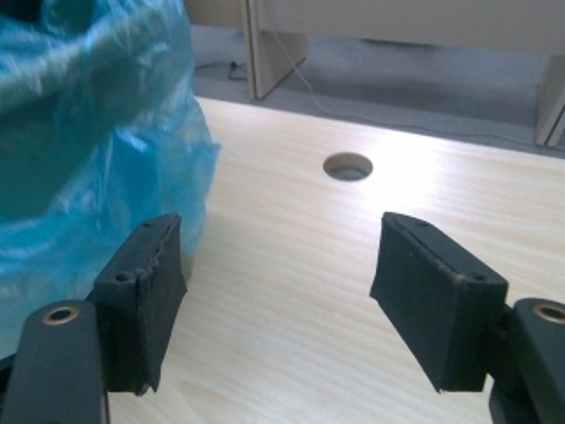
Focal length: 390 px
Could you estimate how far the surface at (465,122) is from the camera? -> 1.651 m
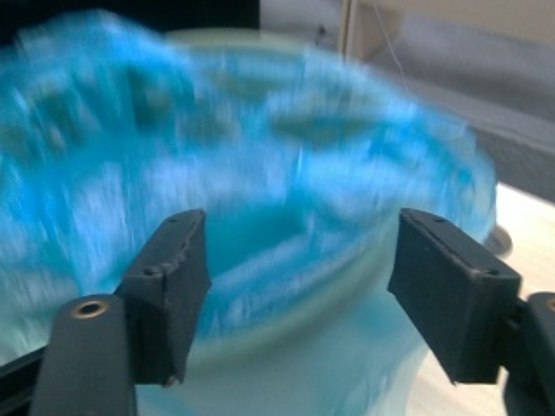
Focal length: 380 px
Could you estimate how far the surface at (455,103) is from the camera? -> 1.624 m
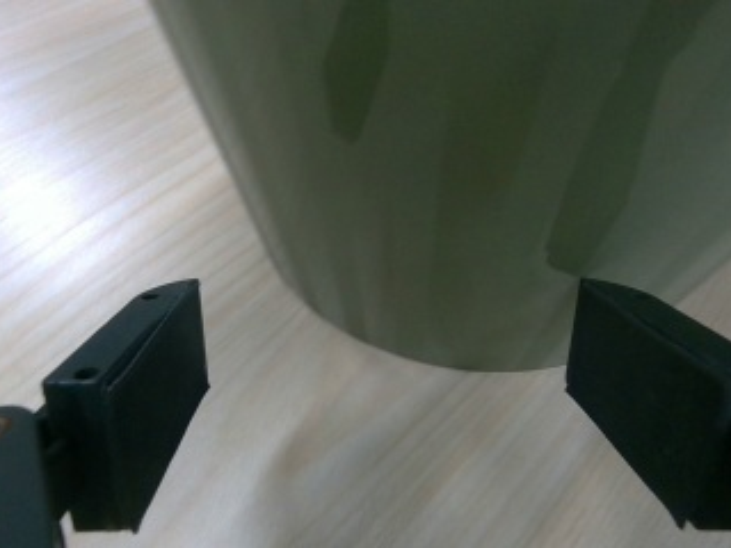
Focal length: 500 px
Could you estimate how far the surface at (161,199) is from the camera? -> 0.191 m
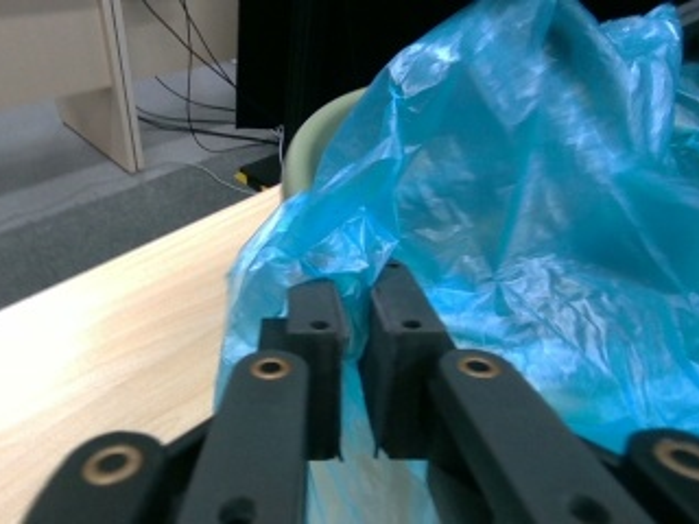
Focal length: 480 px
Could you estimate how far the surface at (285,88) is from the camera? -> 1.575 m
